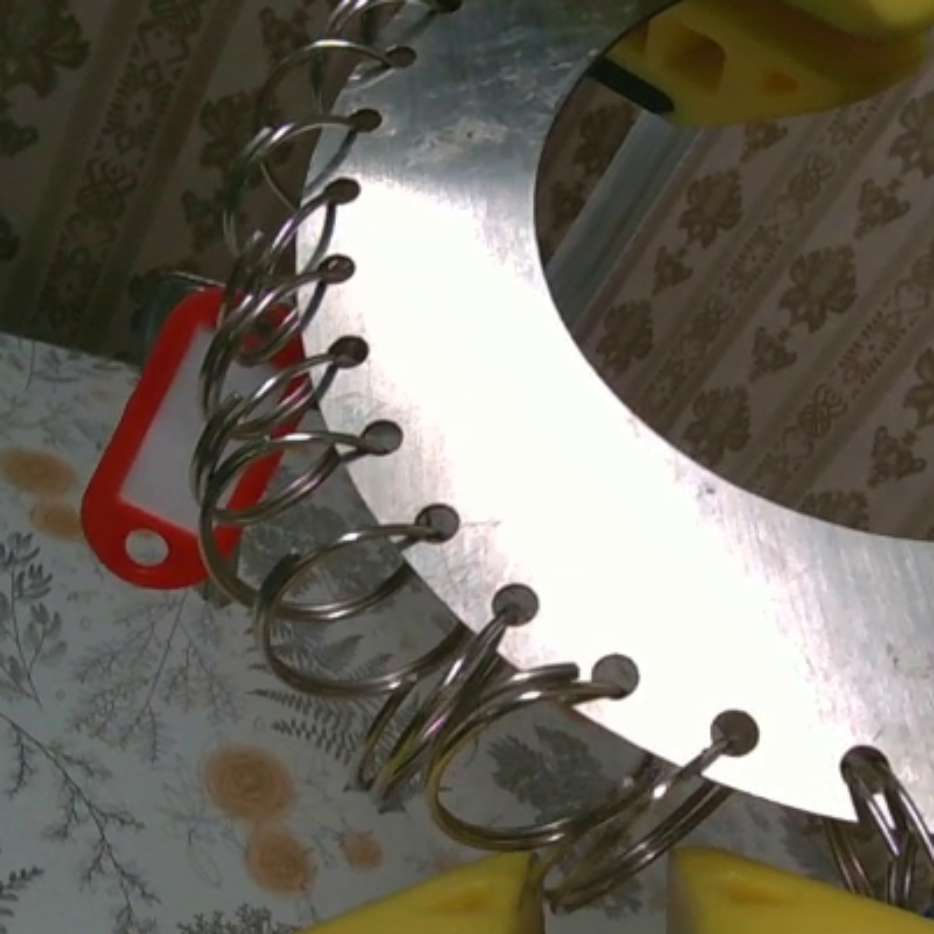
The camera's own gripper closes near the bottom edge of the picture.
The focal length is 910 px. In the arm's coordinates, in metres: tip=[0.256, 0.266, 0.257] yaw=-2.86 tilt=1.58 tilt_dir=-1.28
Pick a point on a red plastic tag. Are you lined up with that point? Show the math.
Red plastic tag: at (140, 511)
Going straight down, the gripper lands at: (607, 891)
Offset right in the image ≈ -0.068 m
Offset up in the image ≈ 0.053 m
Image right, in the arm's axes = (cos(yaw), sin(yaw)) = (cos(-2.86), sin(-2.86)) = (-0.961, -0.278)
Image up, in the arm's axes = (-sin(yaw), cos(yaw)) = (0.278, -0.961)
Move = offset right × image right + offset up × image up = -0.068 × (-0.961, -0.278) + 0.053 × (0.278, -0.961) = (0.080, -0.032) m
Target = tip + move = (0.256, 0.266) + (0.080, -0.032) = (0.336, 0.234) m
Distance to move = √(0.080² + (-0.032)²) = 0.086 m
Lined up (within 0.02 m)? 0.086 ≥ 0.02, so no
